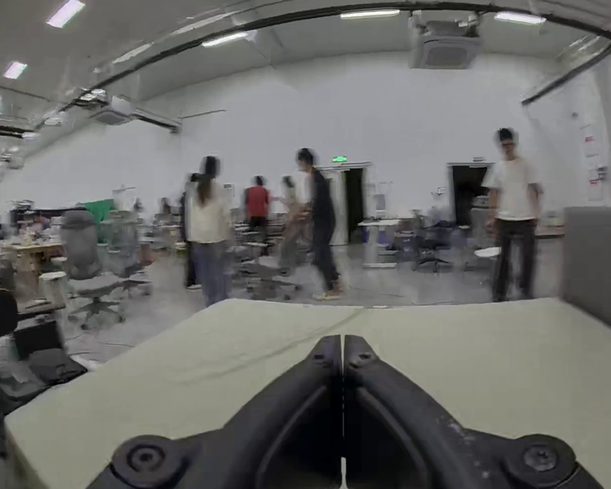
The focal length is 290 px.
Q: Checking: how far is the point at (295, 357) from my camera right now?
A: About 1.03 metres.
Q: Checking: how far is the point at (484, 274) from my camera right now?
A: About 3.72 metres.
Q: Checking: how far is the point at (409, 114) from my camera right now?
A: About 6.24 metres.
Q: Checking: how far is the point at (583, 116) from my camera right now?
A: About 4.16 metres.
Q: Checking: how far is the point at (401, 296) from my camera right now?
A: About 3.26 metres.
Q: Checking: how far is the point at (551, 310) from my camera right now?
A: About 1.03 metres.
